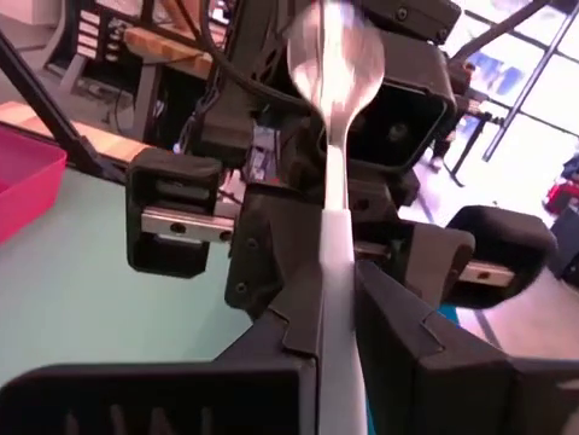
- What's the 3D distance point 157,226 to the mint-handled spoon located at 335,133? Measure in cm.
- The distance is about 8.9 centimetres.
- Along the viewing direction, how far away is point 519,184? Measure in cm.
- The depth is 436.9 centimetres.
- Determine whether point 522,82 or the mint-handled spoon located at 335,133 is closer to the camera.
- The mint-handled spoon located at 335,133 is nearer the lens.
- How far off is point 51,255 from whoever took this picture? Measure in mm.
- Maybe 424 millimetres.
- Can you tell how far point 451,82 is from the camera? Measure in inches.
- The camera is 6.3 inches from point 451,82.
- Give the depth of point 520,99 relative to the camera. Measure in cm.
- Approximately 412.5 centimetres.
